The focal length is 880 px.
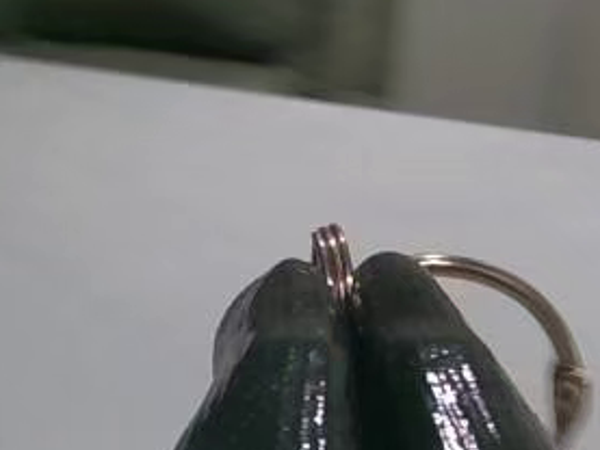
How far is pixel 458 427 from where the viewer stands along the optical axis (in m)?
0.067

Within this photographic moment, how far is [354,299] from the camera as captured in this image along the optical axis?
0.090m

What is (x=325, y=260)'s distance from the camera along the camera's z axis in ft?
0.345

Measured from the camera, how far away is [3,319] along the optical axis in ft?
1.224

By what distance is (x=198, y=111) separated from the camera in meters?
0.866

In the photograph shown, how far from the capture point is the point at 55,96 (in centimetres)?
86.3

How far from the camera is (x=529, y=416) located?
0.234 feet

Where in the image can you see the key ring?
(499, 306)

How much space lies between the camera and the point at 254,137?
32.65 inches
